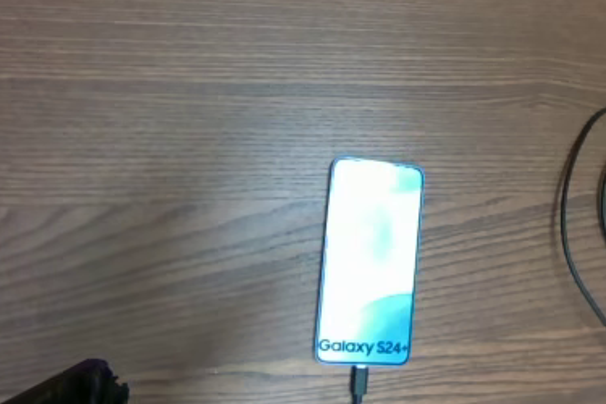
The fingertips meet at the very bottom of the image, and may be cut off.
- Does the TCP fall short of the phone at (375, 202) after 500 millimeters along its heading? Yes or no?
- no
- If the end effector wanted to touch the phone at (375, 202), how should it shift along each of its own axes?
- 1 millimeter right, 110 millimeters down, 304 millimeters forward
